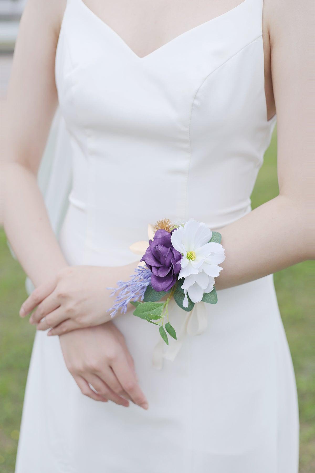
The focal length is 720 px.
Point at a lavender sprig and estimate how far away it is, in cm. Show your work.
Position in the image: (130, 290)
Edge pixels: (110, 315), (148, 269)
Size in the image = √((148 − 110)² + (315 − 269)²) = 60 px
Actual size ≈ 8.0 cm
Depth = focal length × actual size / size in the image = 720 × 8.0 / 60 = 96.0 cm
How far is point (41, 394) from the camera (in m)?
1.184
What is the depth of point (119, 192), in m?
1.084
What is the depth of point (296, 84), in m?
0.937
